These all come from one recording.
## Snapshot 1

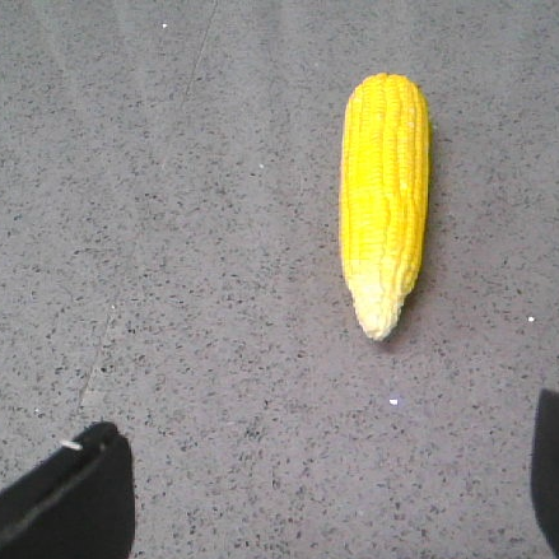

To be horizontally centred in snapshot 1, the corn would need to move left.
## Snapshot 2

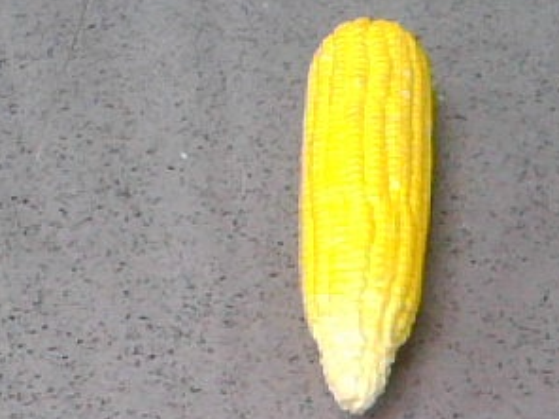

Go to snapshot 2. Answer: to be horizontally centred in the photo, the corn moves left.
